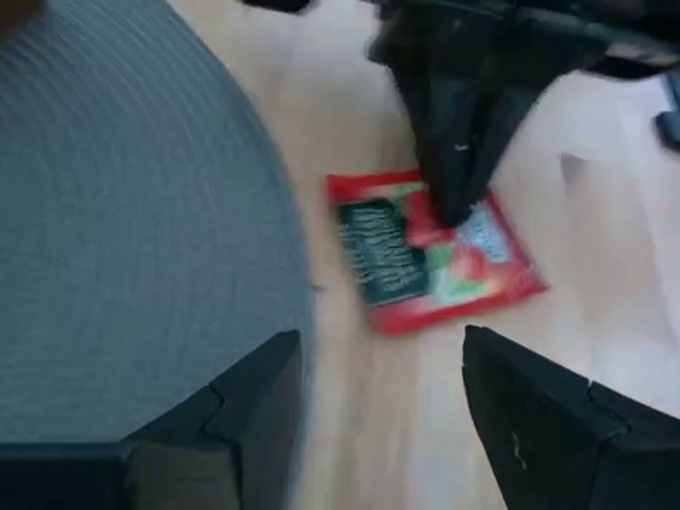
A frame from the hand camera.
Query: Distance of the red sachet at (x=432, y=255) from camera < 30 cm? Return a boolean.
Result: True
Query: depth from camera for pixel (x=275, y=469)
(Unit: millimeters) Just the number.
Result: 79
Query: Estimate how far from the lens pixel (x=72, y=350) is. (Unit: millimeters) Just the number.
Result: 128
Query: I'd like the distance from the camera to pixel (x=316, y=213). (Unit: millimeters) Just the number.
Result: 176
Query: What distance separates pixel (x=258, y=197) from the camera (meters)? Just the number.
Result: 0.171
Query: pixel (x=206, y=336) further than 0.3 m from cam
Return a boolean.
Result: False
